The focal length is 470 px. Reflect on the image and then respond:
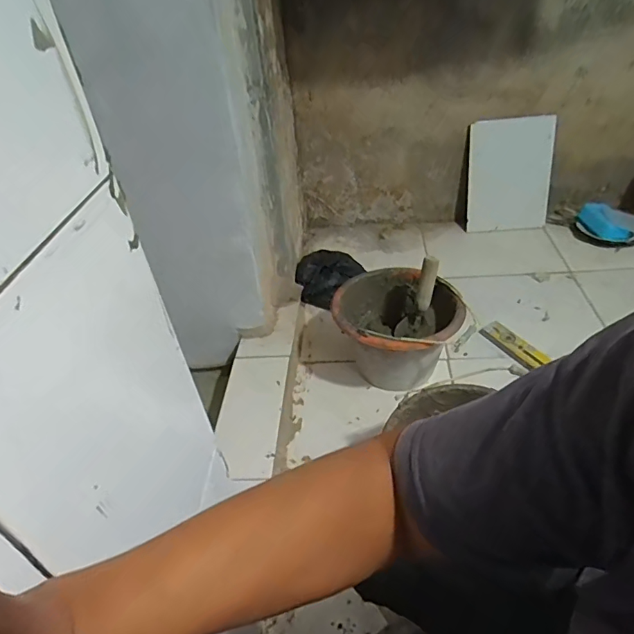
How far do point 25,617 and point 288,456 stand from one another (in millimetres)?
811

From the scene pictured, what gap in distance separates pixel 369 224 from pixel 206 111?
2.899ft

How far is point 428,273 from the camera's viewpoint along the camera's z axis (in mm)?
1014

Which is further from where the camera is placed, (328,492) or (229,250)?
(229,250)

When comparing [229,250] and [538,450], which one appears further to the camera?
[229,250]

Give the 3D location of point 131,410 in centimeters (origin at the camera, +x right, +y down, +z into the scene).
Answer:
(-19.1, 9.6, 48.4)

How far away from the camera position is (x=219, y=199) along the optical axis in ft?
3.52

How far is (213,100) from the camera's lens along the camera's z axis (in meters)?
0.91

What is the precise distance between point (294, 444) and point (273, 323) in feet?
1.35

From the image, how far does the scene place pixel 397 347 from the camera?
949mm

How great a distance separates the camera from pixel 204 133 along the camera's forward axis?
3.162 ft

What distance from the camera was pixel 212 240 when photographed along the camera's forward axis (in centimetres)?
114.7

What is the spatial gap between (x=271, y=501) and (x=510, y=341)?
40.43 inches

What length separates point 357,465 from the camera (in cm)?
30.0

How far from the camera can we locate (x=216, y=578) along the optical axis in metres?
0.24

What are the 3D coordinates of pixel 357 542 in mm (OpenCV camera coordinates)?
(25, 137, 284)

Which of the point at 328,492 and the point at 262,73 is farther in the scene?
the point at 262,73

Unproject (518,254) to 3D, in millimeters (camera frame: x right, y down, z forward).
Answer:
(722, -223, 1666)

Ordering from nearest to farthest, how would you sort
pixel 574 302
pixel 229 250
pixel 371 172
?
pixel 229 250, pixel 574 302, pixel 371 172

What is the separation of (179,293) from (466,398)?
76.1cm

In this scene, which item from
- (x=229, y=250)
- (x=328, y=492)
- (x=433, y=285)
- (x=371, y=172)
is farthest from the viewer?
(x=371, y=172)

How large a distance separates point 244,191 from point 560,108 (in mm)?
1088

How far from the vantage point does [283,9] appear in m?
1.26
